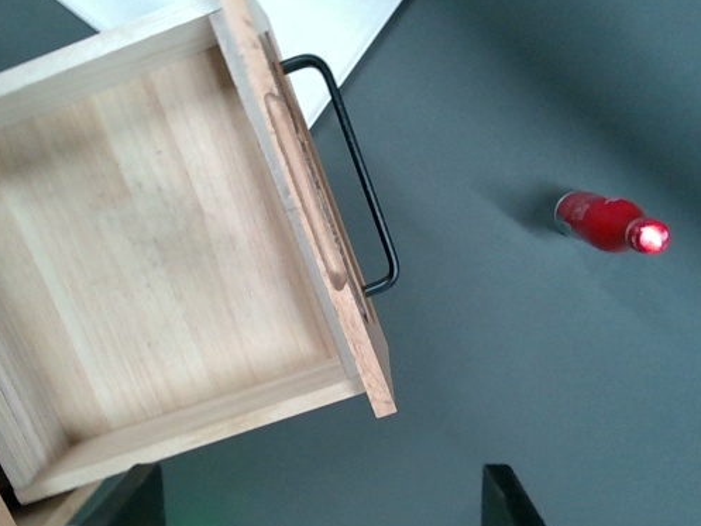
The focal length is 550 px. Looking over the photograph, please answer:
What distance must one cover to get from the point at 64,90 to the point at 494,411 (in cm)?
57.5

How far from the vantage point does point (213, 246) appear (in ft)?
1.49

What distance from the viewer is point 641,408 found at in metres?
0.67

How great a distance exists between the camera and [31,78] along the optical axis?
0.37 metres

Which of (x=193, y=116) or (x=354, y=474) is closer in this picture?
(x=193, y=116)

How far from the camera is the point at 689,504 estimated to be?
0.69m

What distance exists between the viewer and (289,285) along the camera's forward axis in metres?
0.45

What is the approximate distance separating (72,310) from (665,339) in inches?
25.61

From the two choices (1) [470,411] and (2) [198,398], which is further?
(1) [470,411]

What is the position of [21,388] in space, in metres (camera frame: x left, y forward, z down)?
(0.274, 0.444, 0.105)

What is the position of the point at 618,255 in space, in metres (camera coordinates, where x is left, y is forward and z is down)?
(-0.315, 0.637, -0.008)

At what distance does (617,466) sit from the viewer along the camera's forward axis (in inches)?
26.99

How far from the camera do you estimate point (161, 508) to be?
0.450 ft

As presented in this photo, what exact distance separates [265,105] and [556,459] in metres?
0.59

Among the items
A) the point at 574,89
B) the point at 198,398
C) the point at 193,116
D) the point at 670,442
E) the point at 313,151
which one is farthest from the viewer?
the point at 670,442

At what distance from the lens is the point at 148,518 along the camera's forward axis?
12.8 cm

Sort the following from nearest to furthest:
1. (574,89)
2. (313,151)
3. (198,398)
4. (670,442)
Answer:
1. (313,151)
2. (198,398)
3. (574,89)
4. (670,442)

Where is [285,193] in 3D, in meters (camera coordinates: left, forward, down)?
(0.043, 0.359, -0.045)

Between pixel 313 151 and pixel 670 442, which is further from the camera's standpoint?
pixel 670 442

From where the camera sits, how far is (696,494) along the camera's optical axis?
687 mm

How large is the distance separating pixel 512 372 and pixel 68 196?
1.719 feet

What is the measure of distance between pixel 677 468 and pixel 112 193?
2.409 ft

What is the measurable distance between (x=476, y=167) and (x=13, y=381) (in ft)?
1.65
